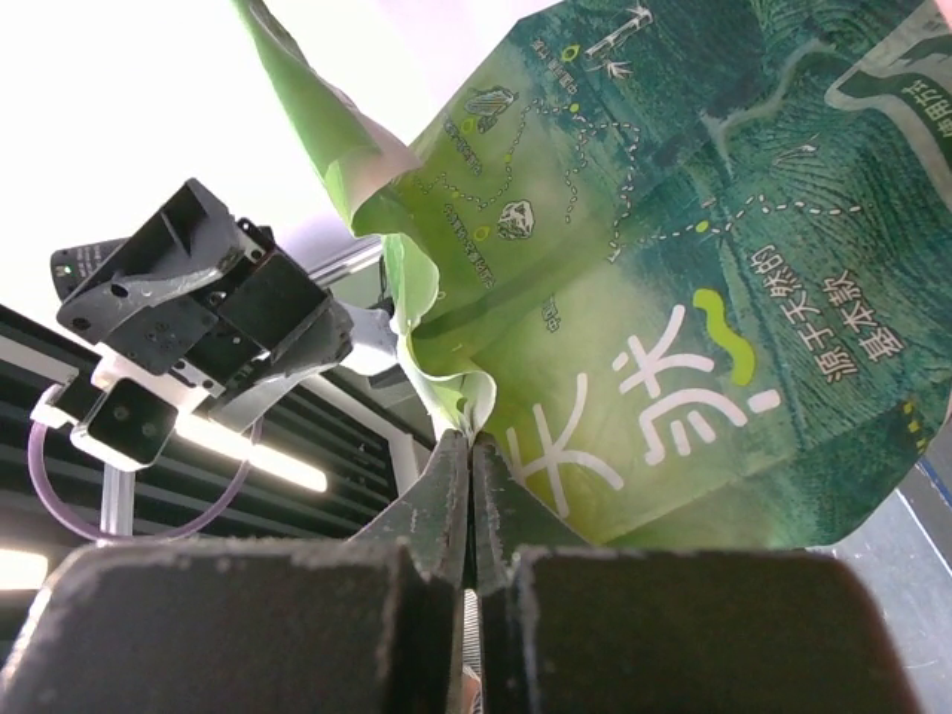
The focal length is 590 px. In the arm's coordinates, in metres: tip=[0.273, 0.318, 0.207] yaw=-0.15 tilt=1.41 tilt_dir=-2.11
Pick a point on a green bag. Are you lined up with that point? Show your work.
Green bag: pixel (670, 253)
Spot straight below the gripper: (537, 415)
Offset right in the image: about -0.024 m, after correcting for the viewing angle (in raw pixels, the point is right of the landing spot)
Offset up in the image: about -0.010 m, after correcting for the viewing angle (in raw pixels, the point is above the landing spot)
Image right, in the arm's axes = (cos(yaw), sin(yaw)) = (cos(-0.15), sin(-0.15)) = (0.989, -0.149)
Image up, in the arm's axes = (-sin(yaw), cos(yaw)) = (0.149, 0.989)
Move = offset right * image right + offset up * image up = -0.024 * (0.989, -0.149) + (-0.010) * (0.149, 0.989) = (-0.025, -0.006) m
New position = tip + move = (0.273, 0.318) + (-0.025, -0.006) = (0.248, 0.312) m
Distance to move = sqrt((-0.025)^2 + (-0.006)^2) = 0.026 m
Lined up (within 0.02 m)? 0.026 >= 0.02, so no
